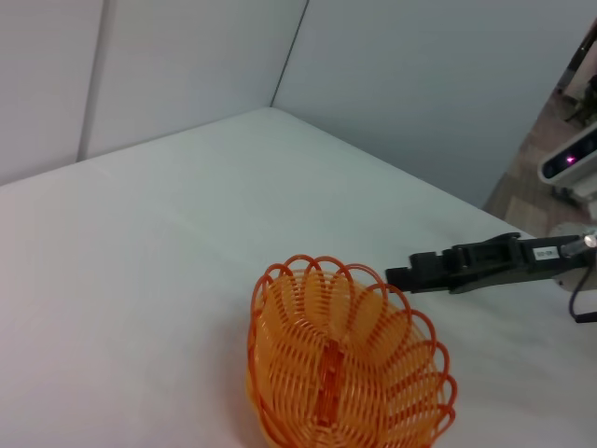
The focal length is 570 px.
nearest to cam (the surface at (x=124, y=163)|the basket seen at (x=345, y=372)): The basket seen at (x=345, y=372).
distance from camera to the surface at (x=284, y=33): 30.7 inches.
the surface at (x=111, y=387) camera depth: 12.3 inches.
the surface at (x=167, y=13) to the surface at (x=42, y=266) depth separation: 6.1 inches.
z offset the surface at (x=456, y=183) from the surface at (x=84, y=358): 19.7 inches.
spatial distance the basket seen at (x=345, y=372) to the surface at (x=284, y=33): 21.3 inches.
